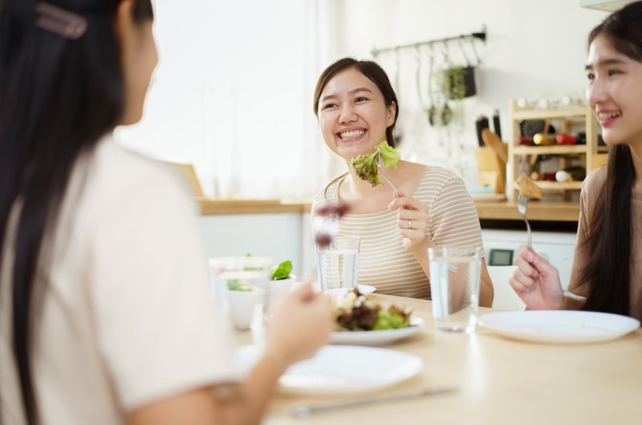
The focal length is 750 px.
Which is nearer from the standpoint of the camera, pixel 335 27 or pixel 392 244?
pixel 392 244

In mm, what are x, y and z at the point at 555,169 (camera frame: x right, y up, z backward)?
(1177, 215, -3783)

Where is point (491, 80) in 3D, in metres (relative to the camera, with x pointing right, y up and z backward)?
(0.92, 0.71, -4.08)

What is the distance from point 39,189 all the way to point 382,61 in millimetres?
4124

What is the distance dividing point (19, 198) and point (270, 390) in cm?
30

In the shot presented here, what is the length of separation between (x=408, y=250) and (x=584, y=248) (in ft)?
1.48

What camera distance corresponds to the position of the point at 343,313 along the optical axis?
1.23m

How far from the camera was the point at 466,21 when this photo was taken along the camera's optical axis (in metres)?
4.19

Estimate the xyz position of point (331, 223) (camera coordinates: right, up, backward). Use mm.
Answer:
(28, -30, -2105)

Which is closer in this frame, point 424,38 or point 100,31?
point 100,31

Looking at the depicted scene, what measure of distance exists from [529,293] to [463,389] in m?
0.72

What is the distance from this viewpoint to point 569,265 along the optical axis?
3.05m

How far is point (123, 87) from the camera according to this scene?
0.72 metres

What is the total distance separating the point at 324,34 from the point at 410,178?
8.81 feet

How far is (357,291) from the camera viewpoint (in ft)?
4.68

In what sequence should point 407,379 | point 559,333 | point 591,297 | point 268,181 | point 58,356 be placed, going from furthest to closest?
point 268,181 → point 591,297 → point 559,333 → point 407,379 → point 58,356

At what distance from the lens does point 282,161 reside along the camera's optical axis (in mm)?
4562

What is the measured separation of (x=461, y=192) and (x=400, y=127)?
2417 mm

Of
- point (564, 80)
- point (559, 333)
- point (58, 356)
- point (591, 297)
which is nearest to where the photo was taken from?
point (58, 356)

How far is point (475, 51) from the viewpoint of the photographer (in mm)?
4156

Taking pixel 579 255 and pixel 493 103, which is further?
pixel 493 103

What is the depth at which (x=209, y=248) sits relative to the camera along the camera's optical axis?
11.5 ft

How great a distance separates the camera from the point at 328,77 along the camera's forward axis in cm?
250
